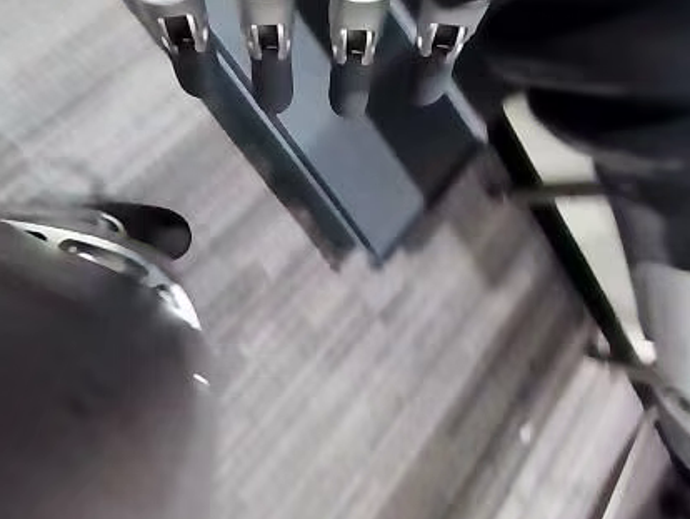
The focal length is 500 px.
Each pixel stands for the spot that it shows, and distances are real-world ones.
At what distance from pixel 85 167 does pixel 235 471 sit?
411mm

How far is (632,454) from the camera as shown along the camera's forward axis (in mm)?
1081

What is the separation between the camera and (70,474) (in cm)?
14.8

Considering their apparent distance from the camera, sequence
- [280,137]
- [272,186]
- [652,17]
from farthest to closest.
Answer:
[272,186] > [280,137] > [652,17]

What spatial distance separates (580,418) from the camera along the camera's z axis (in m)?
1.014

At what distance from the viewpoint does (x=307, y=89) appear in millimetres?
568

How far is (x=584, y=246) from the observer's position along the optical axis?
87.6 cm

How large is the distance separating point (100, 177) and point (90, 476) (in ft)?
1.560

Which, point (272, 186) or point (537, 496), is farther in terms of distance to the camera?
point (537, 496)

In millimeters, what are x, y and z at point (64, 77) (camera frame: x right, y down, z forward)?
(-304, -197, 532)

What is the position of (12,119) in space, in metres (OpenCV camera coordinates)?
(-0.345, -0.146, 0.511)

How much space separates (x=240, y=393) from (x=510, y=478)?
1.736ft

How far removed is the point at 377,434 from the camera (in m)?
0.765

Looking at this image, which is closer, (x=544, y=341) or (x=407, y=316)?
(x=407, y=316)

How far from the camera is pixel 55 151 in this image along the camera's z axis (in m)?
0.533

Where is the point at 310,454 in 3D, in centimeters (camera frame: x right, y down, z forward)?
(-4.6, 26.3, 71.1)

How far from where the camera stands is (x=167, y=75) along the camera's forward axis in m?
0.583

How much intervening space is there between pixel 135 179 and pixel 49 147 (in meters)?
0.092

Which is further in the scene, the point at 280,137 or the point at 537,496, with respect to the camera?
the point at 537,496

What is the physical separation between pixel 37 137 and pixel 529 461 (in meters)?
0.908

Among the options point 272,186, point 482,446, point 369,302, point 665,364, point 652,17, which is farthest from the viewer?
point 482,446

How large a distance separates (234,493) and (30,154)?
1.532ft

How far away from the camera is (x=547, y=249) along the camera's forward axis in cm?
94.0
